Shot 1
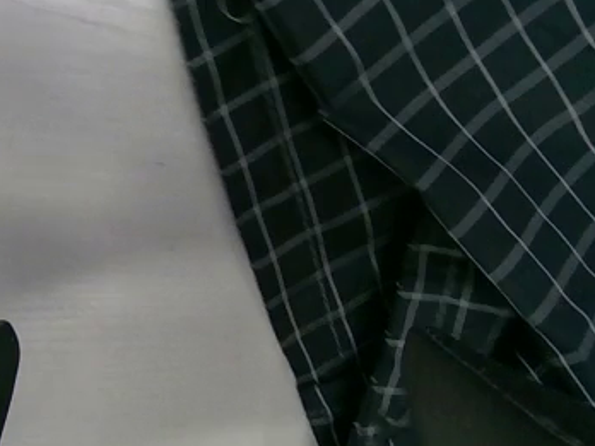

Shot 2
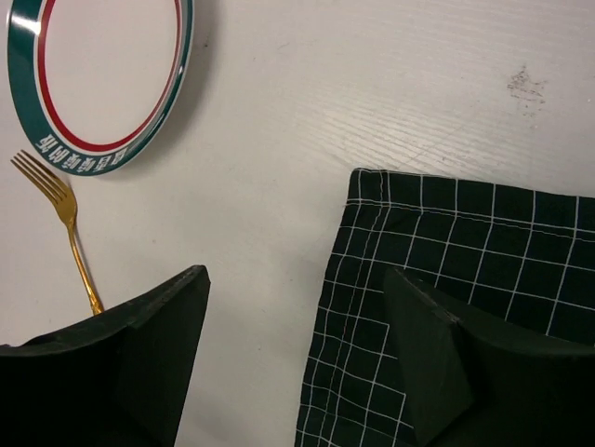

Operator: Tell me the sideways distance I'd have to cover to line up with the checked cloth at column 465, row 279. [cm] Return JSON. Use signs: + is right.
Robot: {"right_cm": 8.4}
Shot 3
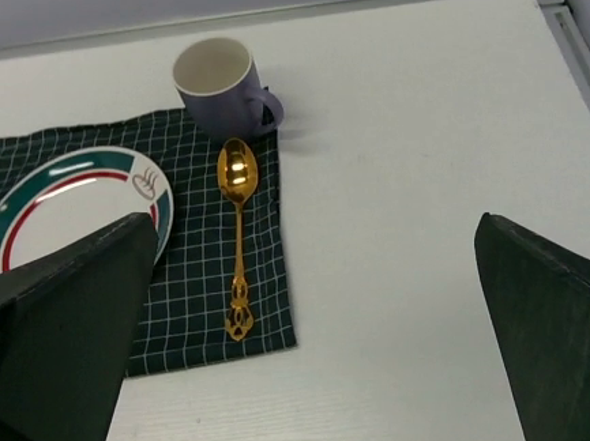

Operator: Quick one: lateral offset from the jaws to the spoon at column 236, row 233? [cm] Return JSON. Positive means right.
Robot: {"right_cm": -7.4}
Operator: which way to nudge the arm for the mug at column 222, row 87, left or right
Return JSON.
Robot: {"result": "left"}
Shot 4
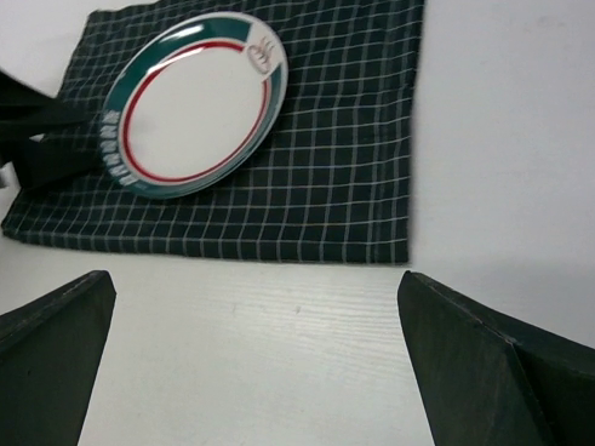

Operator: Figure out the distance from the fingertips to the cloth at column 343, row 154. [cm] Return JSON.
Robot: {"result_cm": 24.9}
